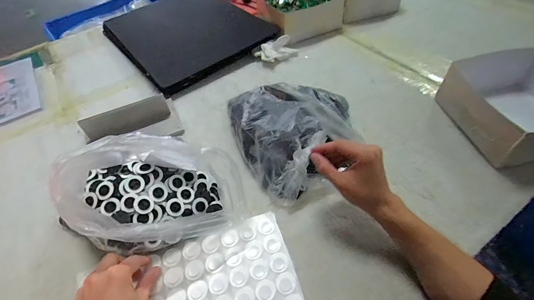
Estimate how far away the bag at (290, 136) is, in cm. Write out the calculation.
Endpoints: (245, 91), (295, 201)
Actual span ≈ 23.6 cm
Span in pixels = √((295 - 245)² + (201 - 91)²) = 121 px
Focal length ≈ 280 px
Depth = focal length · actual span / span in pixels = 280 · 23.6 / 121 = 54.6 cm
